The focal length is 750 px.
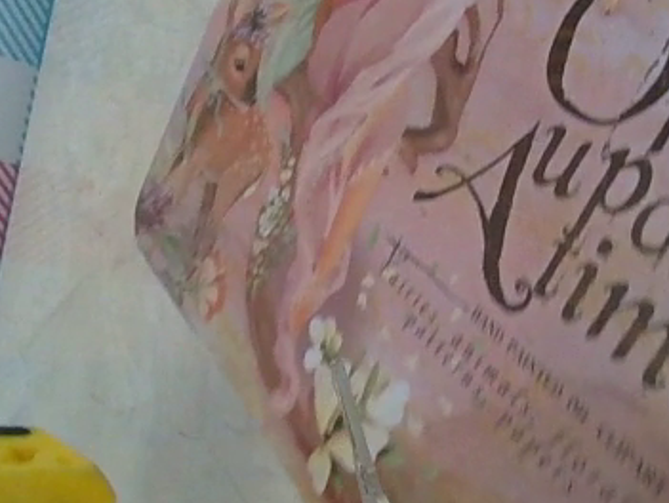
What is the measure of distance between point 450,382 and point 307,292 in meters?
0.047

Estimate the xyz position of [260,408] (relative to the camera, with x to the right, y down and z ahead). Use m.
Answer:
(-0.017, 0.037, 0.177)

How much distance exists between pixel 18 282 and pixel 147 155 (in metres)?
0.216

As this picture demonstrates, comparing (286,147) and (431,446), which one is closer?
(431,446)

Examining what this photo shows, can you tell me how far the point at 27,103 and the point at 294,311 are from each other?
603 mm

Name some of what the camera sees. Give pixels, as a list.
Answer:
- thin grey key (359,450)

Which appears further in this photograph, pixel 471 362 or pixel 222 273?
pixel 222 273

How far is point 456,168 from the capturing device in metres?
0.141

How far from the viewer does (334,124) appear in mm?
171

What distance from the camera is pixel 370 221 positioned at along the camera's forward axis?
0.158 metres

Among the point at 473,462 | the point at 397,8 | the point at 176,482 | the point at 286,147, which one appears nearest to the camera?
the point at 473,462

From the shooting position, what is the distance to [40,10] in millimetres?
691

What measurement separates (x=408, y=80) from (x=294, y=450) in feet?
0.273

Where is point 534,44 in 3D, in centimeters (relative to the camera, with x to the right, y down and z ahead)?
(3.5, -3.6, 13.0)

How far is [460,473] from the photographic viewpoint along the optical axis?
5.04 inches

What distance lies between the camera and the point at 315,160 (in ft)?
0.574

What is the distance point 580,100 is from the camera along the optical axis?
0.398 ft

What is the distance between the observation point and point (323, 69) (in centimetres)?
17.7
